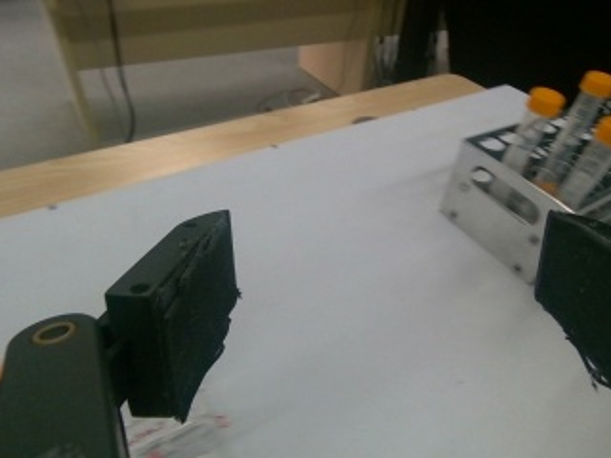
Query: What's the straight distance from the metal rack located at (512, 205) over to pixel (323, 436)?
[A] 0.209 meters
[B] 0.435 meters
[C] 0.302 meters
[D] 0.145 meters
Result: [A] 0.209 meters
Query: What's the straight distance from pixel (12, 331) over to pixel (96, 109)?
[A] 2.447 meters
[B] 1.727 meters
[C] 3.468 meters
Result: [B] 1.727 meters
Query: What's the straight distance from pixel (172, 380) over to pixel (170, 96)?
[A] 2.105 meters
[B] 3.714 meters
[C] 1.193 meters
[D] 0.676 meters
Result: [A] 2.105 meters
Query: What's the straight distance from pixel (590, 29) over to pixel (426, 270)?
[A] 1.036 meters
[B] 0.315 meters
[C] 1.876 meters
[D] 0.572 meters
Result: [A] 1.036 meters
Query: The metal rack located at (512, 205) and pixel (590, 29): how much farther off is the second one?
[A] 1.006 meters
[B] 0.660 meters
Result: [B] 0.660 meters
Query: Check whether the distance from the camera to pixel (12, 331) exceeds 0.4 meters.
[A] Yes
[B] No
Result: [B] No
